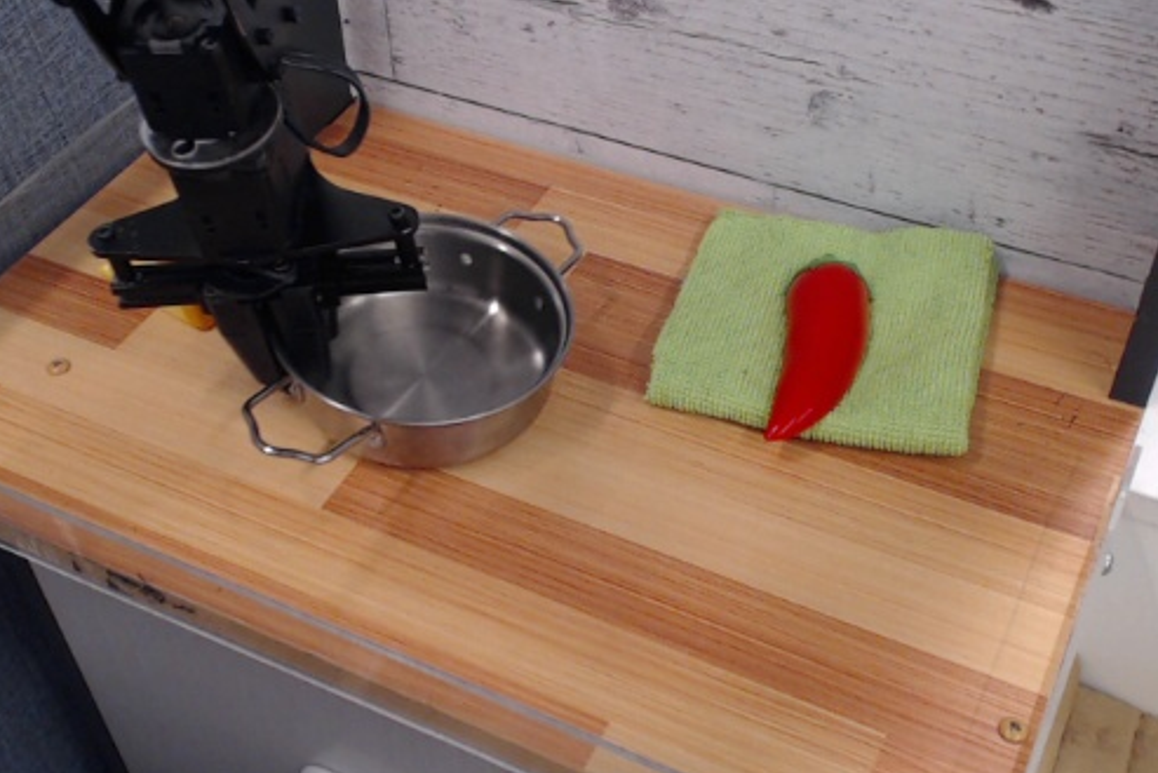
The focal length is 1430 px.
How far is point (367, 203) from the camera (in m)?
0.448
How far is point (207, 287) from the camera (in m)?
0.451
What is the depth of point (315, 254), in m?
0.451
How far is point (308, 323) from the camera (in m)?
0.459
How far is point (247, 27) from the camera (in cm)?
37.5
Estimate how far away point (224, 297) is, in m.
0.451
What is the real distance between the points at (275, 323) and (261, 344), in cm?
2.1
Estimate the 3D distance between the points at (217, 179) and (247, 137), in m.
0.019
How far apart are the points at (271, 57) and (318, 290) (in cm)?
8.1
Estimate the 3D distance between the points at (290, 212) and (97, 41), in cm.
8.1
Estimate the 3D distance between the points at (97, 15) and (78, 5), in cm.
1.1
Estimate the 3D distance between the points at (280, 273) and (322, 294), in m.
0.016
